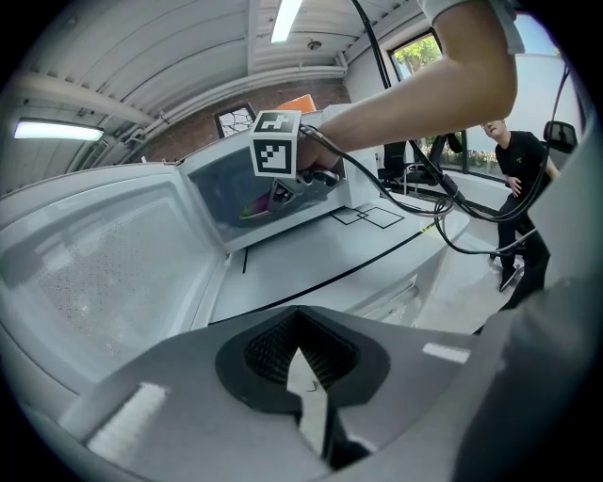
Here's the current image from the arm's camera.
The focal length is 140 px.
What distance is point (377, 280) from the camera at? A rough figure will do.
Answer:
around 7 inches
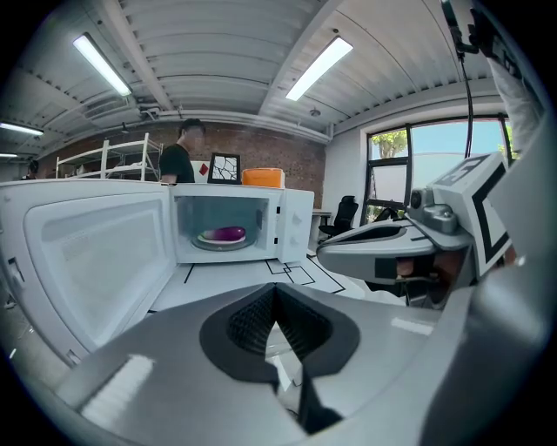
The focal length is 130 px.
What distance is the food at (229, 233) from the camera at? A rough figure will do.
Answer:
around 18 inches
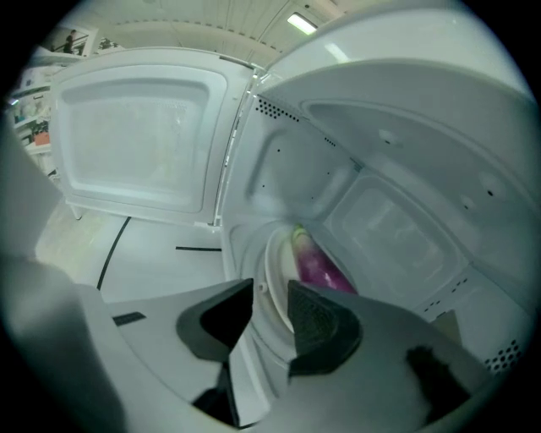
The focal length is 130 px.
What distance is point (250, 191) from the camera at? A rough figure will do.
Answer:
around 8 inches
